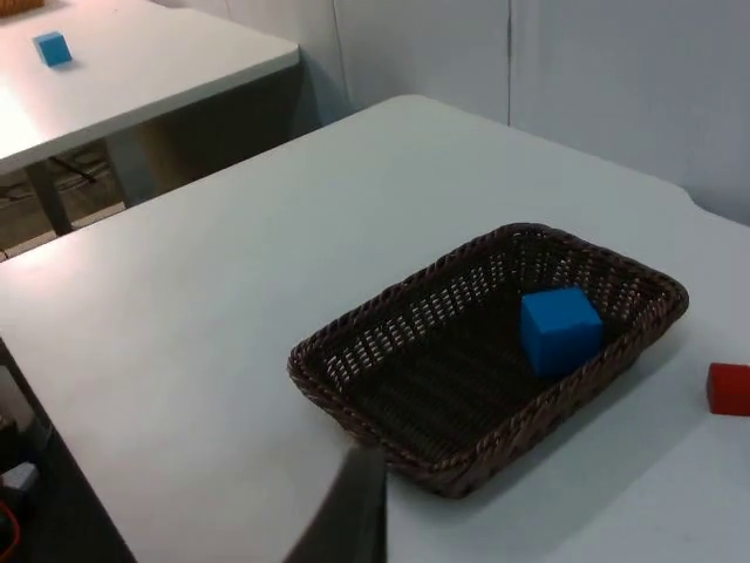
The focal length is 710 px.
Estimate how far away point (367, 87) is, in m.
1.220
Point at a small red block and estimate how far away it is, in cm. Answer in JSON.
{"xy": [729, 388], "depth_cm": 54.6}
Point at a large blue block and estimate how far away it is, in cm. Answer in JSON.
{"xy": [561, 330], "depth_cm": 55.9}
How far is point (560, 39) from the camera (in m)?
0.865
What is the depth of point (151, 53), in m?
1.451
